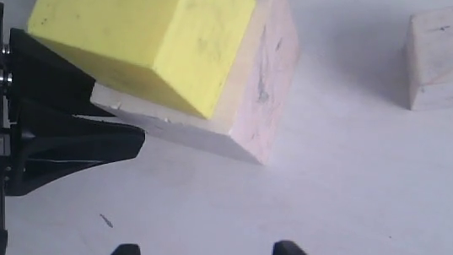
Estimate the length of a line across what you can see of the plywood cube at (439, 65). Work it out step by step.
True size ≈ 5.0 cm
Opposite edges: (439, 10), (439, 107)
Apparent size = 107 - 10 = 97 px
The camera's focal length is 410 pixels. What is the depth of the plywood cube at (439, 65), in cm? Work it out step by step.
Distance from the camera = focal length × true size / apparent size = 410 × 5.0 / 97 = 21.1 cm
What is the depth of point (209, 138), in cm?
20.8
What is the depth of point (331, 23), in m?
0.26
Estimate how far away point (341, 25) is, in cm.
26.0
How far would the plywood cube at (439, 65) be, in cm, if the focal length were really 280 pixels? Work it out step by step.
Distance from the camera = focal length × true size / apparent size = 280 × 5.0 / 97 = 14.4 cm
